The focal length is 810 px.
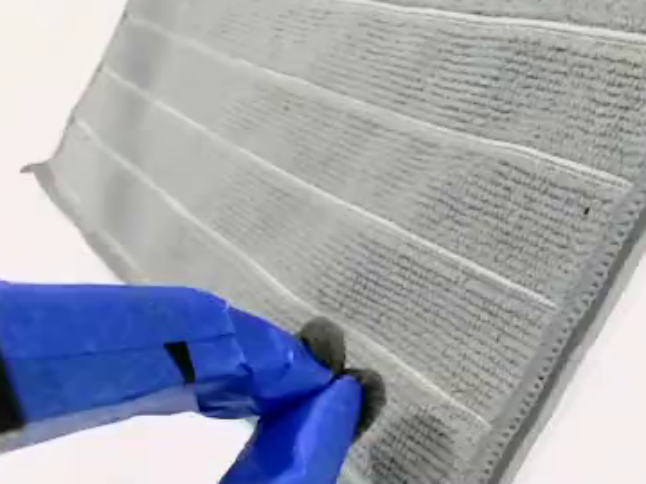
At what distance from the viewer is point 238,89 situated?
0.832 feet

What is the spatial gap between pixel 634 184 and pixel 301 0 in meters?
0.137

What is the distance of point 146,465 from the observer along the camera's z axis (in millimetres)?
213

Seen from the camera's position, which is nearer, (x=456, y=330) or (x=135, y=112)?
(x=456, y=330)

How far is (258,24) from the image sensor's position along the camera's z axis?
258 millimetres

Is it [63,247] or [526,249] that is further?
[63,247]

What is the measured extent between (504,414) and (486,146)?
0.056 metres

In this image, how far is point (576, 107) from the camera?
15.0 centimetres

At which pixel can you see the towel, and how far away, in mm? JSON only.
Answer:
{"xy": [427, 103], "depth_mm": 183}

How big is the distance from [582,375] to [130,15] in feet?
0.858

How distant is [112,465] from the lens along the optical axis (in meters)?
0.224

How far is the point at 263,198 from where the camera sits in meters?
0.221

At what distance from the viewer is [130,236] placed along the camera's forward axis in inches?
10.76

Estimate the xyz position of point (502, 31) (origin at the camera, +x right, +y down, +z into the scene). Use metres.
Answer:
(0.038, -0.044, 0.172)

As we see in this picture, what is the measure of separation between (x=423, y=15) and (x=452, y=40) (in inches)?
0.61

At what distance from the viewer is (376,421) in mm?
159

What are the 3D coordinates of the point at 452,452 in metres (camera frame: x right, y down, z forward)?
(0.023, 0.038, 0.142)

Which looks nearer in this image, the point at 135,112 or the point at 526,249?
the point at 526,249
